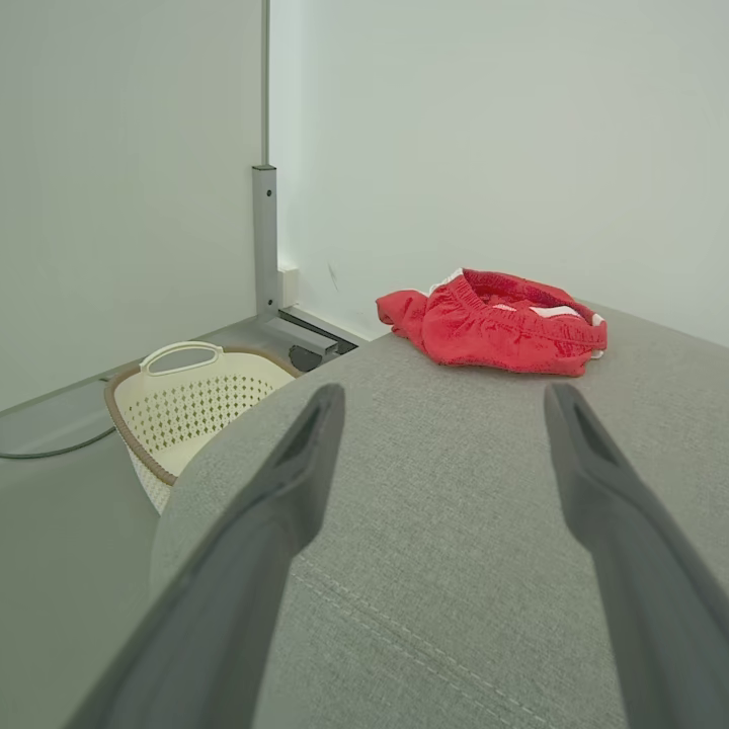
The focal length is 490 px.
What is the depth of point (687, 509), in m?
0.29
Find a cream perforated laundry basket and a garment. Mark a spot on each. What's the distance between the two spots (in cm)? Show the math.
Cream perforated laundry basket: pixel (178, 403), depth ≈ 76.5 cm
Garment: pixel (493, 320), depth ≈ 42.1 cm
Offset across the image ≈ 46.3 cm
Depth offset = 76.5 - 42.1 = 34.4 cm
Straight-line distance = √(offset across the image² + depth offset²) = √(46.3² + 34.4²) = 57.7 cm
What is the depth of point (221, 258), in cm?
92.4
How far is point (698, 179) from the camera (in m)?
0.65
